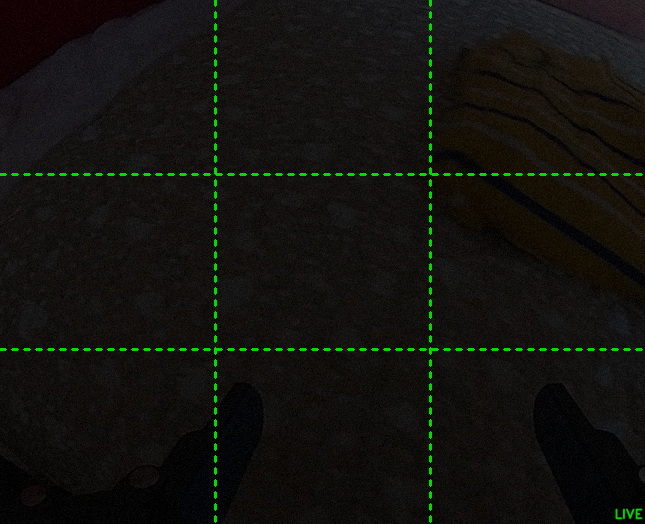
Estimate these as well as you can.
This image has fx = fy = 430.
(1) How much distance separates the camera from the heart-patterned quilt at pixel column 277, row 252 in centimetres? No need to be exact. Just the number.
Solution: 18
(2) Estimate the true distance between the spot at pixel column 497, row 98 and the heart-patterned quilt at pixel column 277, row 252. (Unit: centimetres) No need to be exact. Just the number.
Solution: 14
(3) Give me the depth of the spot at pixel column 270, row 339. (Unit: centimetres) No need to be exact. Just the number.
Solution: 16
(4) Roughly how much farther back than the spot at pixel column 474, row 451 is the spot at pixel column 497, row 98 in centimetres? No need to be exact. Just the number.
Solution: 7
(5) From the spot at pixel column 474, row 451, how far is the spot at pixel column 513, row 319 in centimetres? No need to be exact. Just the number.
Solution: 6
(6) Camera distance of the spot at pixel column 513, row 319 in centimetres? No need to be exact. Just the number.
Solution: 17
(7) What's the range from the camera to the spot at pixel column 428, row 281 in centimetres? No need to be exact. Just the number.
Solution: 18
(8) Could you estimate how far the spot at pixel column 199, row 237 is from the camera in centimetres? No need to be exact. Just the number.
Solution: 18
